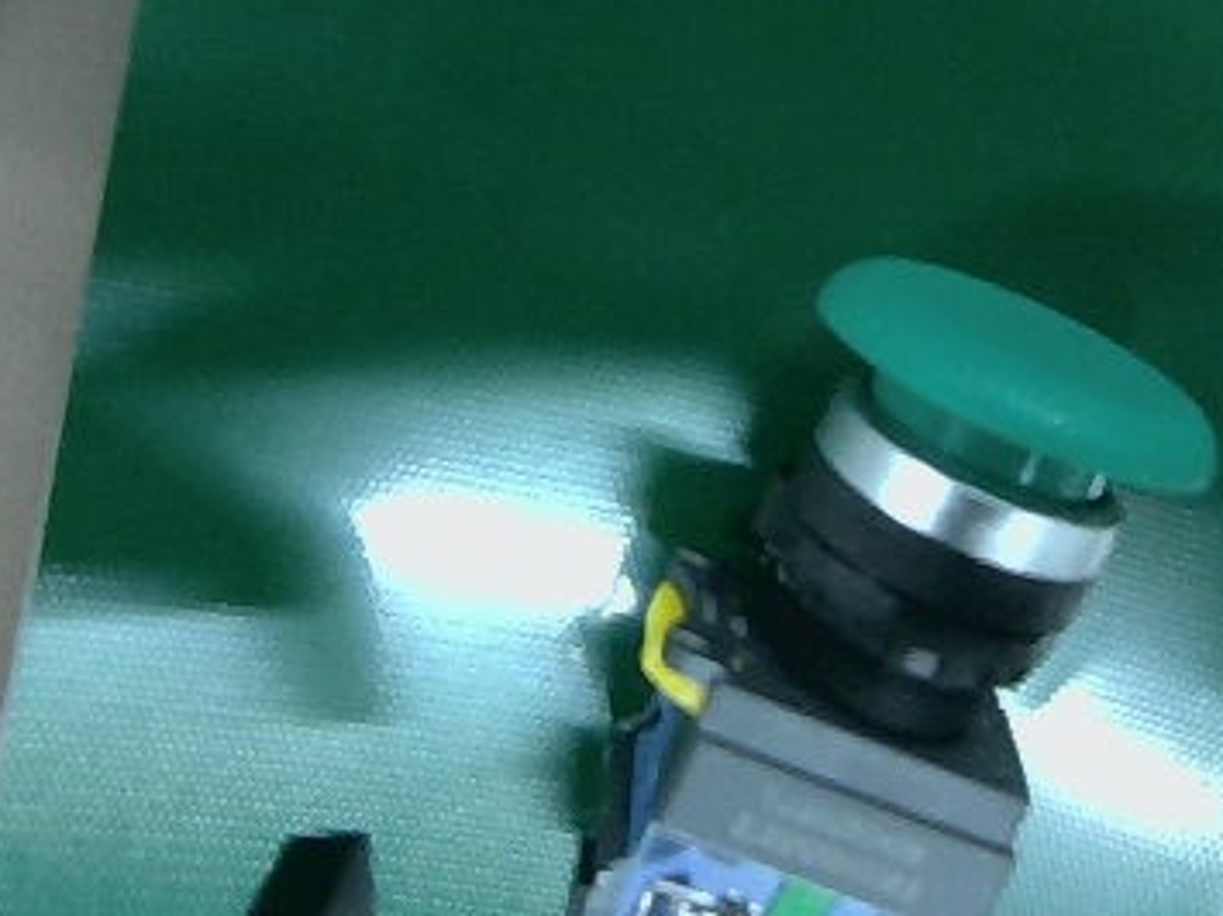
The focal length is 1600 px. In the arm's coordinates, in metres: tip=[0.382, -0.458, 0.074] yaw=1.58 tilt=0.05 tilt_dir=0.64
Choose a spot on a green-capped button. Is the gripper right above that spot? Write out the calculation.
Green-capped button: pixel (993, 383)
Where the gripper would land: (848, 859)
Gap right in the picture ≈ 0.010 m
Gap up in the picture ≈ 0.052 m
Picture right, in the arm's axes = (cos(yaw), sin(yaw)) = (cos(1.58), sin(1.58)) = (-0.009, 1.000)
Picture up, in the arm's axes = (-sin(yaw), cos(yaw)) = (-1.000, -0.009)
Move = gap right * picture right + gap up * picture up = 0.010 * (-0.009, 1.000) + 0.052 * (-1.000, -0.009) = (-0.052, 0.010) m
Goal = tip + move = (0.382, -0.458) + (-0.052, 0.010) = (0.330, -0.448) m
Length of the move = sqrt((-0.052)^2 + 0.010^2) = 0.053 m
Lined up (within 0.02 m)? 0.053 >= 0.02, so no
